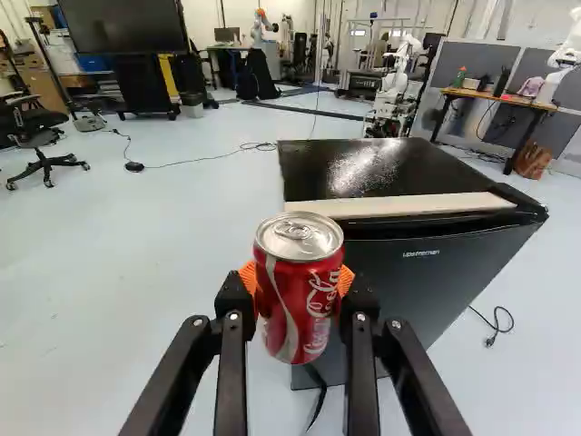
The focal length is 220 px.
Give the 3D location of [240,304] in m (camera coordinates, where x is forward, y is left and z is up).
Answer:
(0.136, 0.036, -0.048)

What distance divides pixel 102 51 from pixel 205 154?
231.4cm

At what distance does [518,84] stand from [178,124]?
4.561 metres

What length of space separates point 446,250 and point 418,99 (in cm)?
318.6

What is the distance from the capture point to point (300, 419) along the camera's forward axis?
735 millimetres

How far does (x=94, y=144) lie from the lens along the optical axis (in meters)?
2.761

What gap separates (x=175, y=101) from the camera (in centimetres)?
396.3

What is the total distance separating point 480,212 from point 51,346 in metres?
1.543

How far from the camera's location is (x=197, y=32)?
528.5cm

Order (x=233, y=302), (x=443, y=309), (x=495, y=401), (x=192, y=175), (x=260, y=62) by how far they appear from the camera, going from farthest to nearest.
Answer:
(x=260, y=62)
(x=192, y=175)
(x=495, y=401)
(x=443, y=309)
(x=233, y=302)

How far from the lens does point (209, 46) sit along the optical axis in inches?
218.06

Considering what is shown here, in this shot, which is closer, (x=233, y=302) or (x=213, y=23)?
(x=233, y=302)

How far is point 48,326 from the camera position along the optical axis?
945 millimetres

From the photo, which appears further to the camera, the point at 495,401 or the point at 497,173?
the point at 497,173

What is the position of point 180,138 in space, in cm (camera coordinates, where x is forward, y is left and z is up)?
(297.4, 160.6, 121.8)

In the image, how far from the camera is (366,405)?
8.4cm

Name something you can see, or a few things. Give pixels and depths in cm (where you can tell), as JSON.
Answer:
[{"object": "upright can", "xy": [298, 262]}, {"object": "black fridge", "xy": [408, 282], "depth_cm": 44.3}]

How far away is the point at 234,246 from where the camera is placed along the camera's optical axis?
1.373 metres
